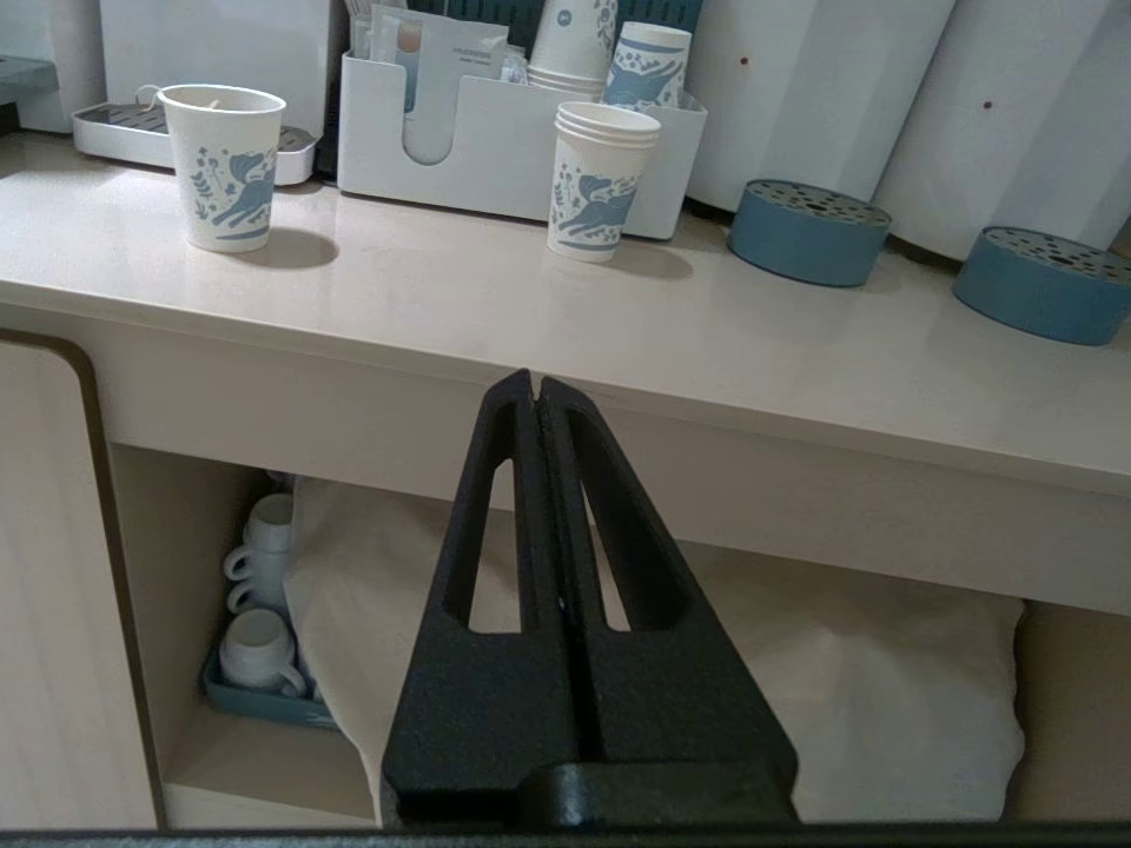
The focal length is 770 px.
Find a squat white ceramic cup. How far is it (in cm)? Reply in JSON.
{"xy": [607, 137], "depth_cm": 52.9}
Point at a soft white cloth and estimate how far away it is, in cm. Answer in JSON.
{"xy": [874, 651], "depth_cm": 68.6}
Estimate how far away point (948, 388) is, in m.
0.488
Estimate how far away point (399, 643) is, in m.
0.718
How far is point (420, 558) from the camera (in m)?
0.734
